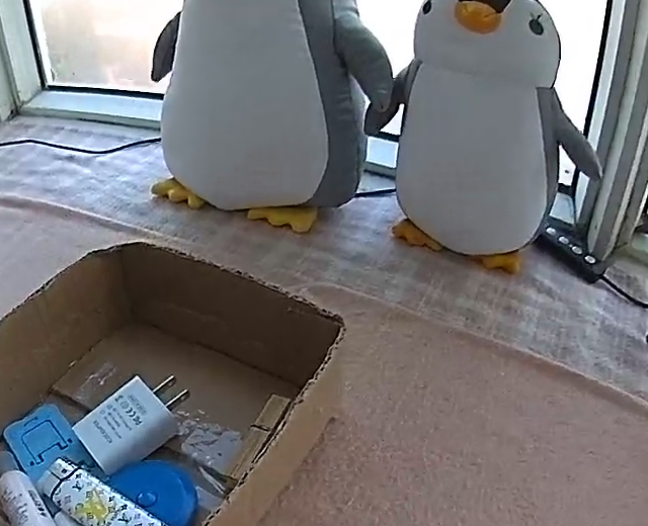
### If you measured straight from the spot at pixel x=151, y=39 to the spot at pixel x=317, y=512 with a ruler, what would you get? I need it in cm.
54.9

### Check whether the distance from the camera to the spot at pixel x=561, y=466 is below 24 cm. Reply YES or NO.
NO

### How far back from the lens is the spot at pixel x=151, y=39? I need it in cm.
65.3

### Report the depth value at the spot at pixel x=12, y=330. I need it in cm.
32.2

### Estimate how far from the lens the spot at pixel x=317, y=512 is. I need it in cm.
30.0

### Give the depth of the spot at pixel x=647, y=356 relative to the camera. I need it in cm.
41.4

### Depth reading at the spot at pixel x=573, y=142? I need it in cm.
42.9

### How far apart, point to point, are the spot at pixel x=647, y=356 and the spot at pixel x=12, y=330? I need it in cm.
42.5

